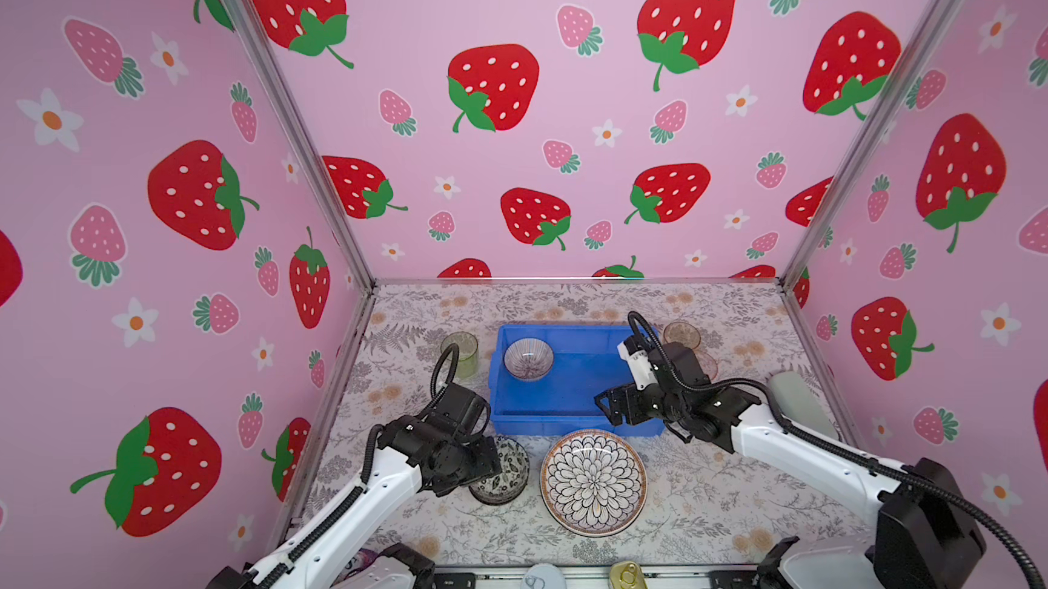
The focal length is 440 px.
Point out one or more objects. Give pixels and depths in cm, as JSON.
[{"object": "white round can", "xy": [543, 585], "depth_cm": 71.7}, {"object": "large floral patterned plate", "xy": [593, 483], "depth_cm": 86.6}]
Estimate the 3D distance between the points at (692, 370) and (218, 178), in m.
0.821
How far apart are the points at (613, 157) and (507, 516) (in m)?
0.794
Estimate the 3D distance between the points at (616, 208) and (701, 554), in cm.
78.1
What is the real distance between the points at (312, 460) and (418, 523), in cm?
30.2
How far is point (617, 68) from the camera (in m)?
0.862
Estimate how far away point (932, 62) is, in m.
0.807
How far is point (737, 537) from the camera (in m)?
0.822
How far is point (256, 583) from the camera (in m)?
0.409
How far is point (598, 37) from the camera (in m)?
0.822
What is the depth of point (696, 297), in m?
1.212
